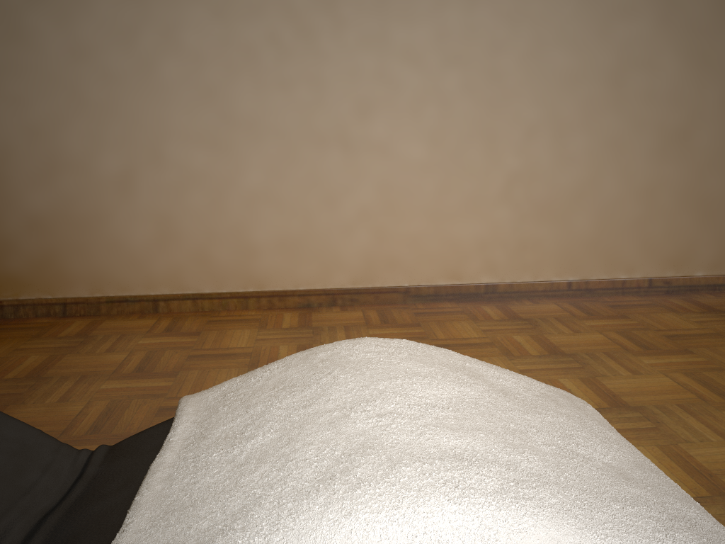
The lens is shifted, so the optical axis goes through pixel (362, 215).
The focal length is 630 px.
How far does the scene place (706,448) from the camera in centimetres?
178

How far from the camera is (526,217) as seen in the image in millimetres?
3421

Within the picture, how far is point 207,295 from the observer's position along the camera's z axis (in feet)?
10.8

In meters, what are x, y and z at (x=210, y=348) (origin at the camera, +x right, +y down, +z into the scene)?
(-0.66, 0.57, 2.70)

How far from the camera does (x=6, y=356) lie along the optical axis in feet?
8.65

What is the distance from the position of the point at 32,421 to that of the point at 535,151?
263 cm

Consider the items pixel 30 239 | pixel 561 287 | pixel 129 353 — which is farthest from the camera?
pixel 561 287

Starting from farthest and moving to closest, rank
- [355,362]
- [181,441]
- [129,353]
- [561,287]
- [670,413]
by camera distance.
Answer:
1. [561,287]
2. [129,353]
3. [670,413]
4. [355,362]
5. [181,441]

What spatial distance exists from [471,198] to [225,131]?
135cm

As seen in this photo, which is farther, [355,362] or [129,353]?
[129,353]

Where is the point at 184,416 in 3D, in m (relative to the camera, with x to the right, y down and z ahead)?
(-0.30, 0.33, 1.04)

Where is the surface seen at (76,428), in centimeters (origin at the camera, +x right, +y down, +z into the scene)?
(-90, 67, 196)

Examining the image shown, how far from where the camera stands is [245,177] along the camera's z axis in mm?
3257

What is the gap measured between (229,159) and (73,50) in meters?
0.93

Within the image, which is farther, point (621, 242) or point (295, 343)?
point (621, 242)

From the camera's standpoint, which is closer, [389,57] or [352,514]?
[352,514]

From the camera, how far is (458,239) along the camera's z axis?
340 centimetres

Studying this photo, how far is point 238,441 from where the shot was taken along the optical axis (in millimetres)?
880

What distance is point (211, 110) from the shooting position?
3204mm

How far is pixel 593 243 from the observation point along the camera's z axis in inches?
137

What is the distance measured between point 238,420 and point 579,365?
6.00 feet

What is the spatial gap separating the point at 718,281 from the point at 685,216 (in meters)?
0.43

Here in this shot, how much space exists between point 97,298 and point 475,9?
248 cm
